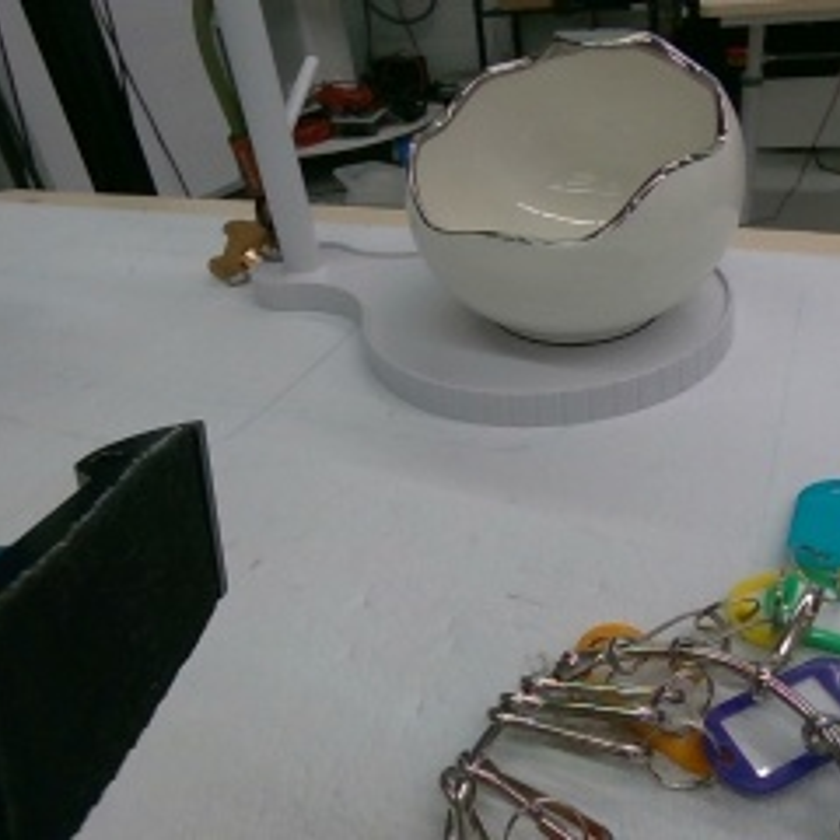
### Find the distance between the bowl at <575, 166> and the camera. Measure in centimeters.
34.6 centimeters

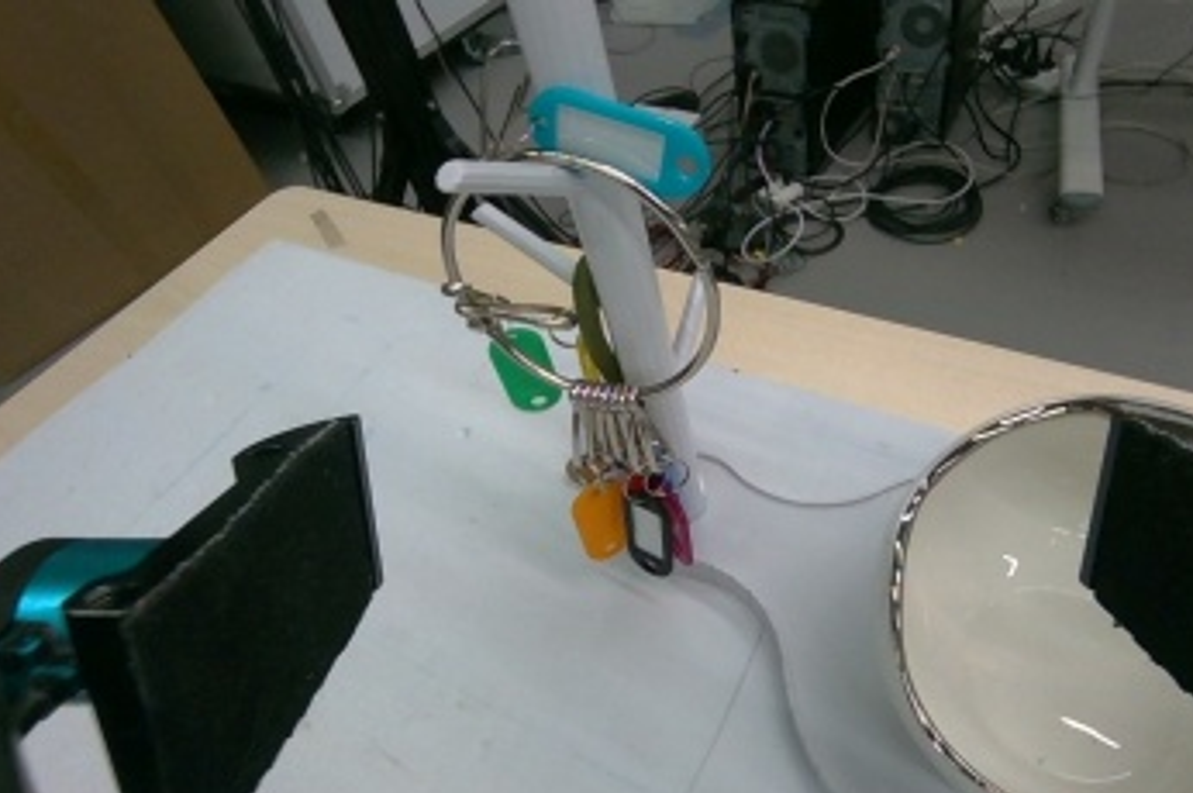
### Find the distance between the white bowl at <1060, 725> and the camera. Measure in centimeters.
24.9 centimeters

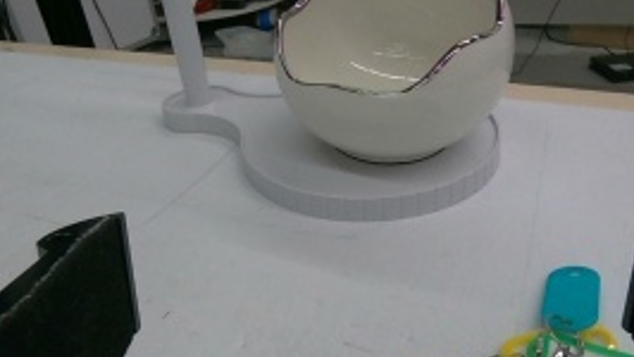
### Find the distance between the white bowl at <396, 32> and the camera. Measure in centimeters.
33.3 centimeters

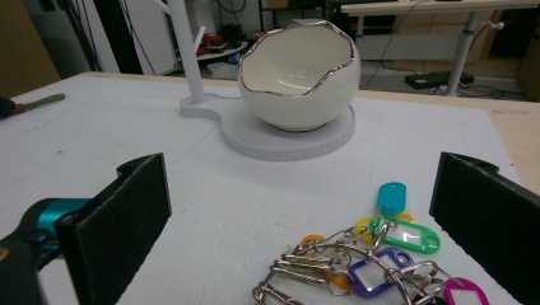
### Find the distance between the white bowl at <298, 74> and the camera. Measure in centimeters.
35.1 centimeters

